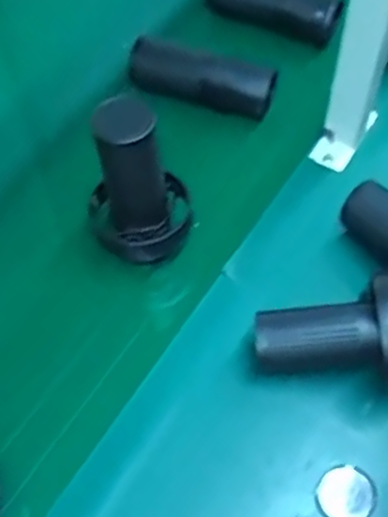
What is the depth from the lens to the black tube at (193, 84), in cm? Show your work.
Opposite edges: (129, 60), (272, 96)
True span across the line of sight ≈ 16.7 cm
Span in the image = sqrt((272 - 129)^2 + (96 - 60)^2) = 147 px
Focal length ≈ 660 px
Depth = focal length * true span / span in the image = 660 * 16.7 / 147 = 75.0 cm
